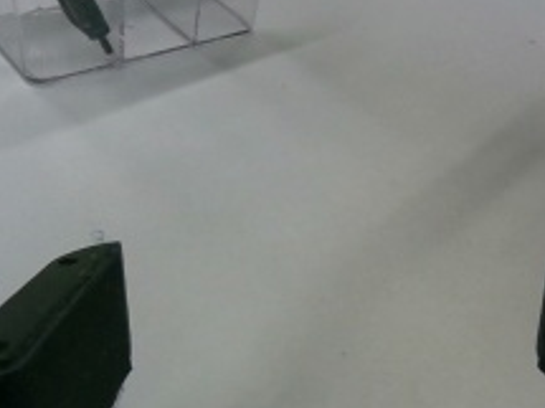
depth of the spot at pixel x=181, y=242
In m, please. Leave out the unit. 0.20
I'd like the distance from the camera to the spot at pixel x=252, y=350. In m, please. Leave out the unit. 0.17
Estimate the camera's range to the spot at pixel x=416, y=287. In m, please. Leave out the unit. 0.20
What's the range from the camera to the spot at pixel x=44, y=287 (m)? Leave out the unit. 0.08
